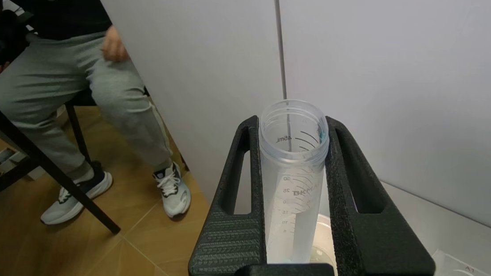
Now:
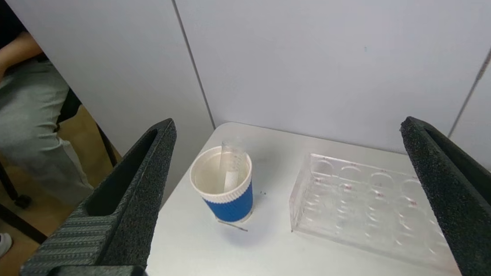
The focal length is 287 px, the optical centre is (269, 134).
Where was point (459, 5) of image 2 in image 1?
out of view
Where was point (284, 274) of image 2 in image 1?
out of view
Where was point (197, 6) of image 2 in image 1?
[304, 3]
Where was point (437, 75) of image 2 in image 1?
out of view
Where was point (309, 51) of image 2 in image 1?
[470, 94]
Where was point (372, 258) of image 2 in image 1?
out of view
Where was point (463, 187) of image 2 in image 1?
on the gripper
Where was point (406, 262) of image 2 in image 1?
out of view
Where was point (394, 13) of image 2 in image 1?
out of view
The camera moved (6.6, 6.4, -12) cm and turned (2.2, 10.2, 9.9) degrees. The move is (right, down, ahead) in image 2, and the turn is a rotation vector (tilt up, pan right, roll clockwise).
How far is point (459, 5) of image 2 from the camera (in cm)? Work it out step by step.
In image 1: out of view, so can't triangulate
Estimated depth ≈ 29.7 cm
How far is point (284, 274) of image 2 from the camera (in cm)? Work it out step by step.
In image 1: out of view, so can't triangulate
Estimated depth ≈ 36.4 cm
